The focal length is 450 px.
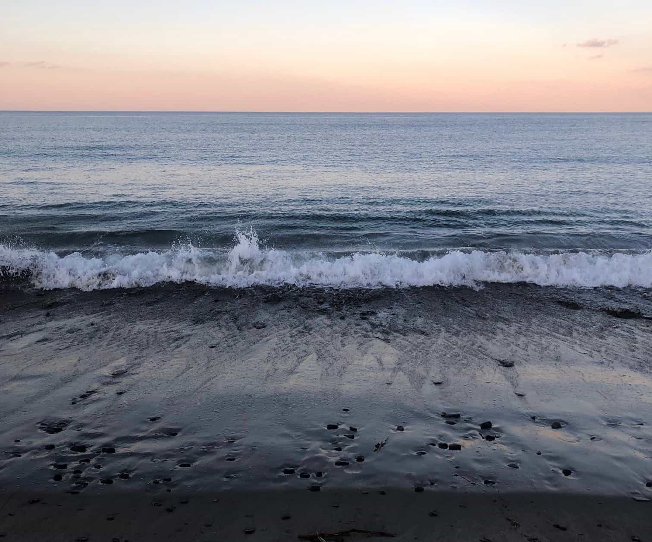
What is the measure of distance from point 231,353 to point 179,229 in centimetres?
1115

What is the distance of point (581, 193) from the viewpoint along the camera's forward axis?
25.0 metres

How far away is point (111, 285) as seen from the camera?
12344 millimetres

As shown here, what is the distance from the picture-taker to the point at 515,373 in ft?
25.2

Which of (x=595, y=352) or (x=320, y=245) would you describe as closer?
(x=595, y=352)

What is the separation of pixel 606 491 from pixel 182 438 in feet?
16.6

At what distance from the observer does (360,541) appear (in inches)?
171

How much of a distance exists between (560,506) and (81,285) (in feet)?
39.4

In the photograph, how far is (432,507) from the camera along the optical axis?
4805mm

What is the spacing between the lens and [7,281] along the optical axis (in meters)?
12.5

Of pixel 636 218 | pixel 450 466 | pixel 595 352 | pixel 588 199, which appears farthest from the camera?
pixel 588 199

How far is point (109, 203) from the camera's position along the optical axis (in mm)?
21953

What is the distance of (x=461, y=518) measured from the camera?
4.67 meters

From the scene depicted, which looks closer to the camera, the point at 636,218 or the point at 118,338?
the point at 118,338

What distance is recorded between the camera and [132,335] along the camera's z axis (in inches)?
363

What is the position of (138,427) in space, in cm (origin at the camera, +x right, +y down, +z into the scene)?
(-253, 211, 609)

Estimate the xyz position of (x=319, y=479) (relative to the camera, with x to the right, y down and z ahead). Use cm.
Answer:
(-7, 236, 513)

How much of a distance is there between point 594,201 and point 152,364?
2320 centimetres

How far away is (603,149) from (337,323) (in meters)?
50.2

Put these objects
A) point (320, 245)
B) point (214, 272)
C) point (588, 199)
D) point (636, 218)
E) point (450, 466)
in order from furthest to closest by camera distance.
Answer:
point (588, 199) → point (636, 218) → point (320, 245) → point (214, 272) → point (450, 466)

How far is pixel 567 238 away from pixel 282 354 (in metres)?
13.8

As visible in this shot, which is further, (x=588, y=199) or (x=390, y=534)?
(x=588, y=199)

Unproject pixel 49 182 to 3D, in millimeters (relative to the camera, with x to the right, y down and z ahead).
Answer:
(-16450, -5283, 26812)
